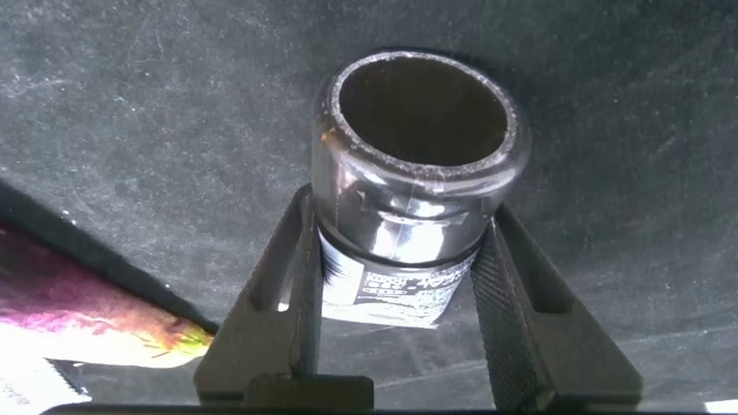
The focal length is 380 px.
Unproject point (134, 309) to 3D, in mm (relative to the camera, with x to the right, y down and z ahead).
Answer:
(-105, 44, 168)

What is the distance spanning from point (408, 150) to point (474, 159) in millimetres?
14

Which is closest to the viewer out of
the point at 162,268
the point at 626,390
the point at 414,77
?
the point at 626,390

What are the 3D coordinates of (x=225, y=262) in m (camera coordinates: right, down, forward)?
(-0.061, 0.022, 0.160)

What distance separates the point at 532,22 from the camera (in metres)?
0.09

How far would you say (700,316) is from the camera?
0.18 m

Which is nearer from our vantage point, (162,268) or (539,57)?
(539,57)

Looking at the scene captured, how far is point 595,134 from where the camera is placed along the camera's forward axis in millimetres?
110

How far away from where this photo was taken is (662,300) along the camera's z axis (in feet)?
0.56

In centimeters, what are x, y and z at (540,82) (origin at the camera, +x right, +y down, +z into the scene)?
(4.7, -3.5, 10.0)

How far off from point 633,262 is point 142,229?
0.20m

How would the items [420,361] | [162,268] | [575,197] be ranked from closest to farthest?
[575,197]
[162,268]
[420,361]

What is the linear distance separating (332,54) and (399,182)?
46 mm

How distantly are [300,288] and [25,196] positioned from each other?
0.13 m

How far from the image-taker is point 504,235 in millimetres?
95

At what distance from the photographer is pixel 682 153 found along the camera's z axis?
4.50 inches

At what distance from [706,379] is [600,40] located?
0.25 m

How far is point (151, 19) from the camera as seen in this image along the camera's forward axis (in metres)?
0.09

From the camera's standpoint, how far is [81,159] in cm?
12.3

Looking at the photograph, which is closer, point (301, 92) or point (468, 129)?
point (468, 129)

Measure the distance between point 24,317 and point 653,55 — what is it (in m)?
0.22

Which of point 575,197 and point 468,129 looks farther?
point 575,197

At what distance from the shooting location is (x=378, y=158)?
0.07 metres
